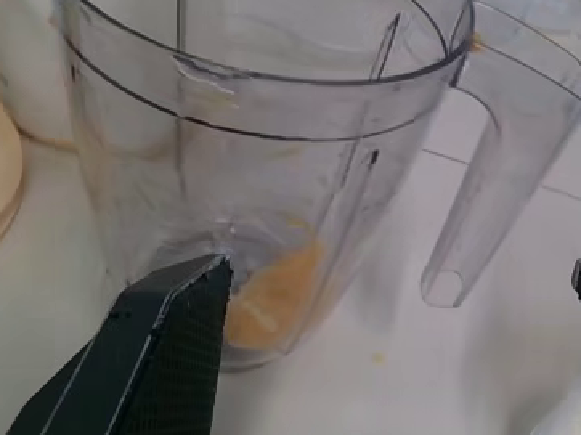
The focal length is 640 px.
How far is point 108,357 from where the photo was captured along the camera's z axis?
0.218 ft

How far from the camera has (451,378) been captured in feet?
1.01

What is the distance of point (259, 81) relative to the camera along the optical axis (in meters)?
0.14

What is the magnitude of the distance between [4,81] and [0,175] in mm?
52

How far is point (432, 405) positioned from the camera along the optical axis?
0.30 meters

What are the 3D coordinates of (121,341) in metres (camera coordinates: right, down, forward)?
(-0.018, 0.013, 0.068)

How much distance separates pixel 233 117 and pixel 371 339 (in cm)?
19.1

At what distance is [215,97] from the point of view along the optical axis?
15.0 cm

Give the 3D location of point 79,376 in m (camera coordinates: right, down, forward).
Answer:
(-0.021, 0.016, 0.065)

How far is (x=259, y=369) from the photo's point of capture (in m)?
0.30

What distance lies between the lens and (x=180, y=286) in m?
0.08

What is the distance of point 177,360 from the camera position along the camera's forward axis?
0.241 feet

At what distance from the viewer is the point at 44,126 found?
352 mm

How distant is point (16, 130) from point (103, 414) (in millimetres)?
330

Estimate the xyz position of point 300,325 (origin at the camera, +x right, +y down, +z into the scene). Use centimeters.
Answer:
(0.5, 4.8, 27.9)
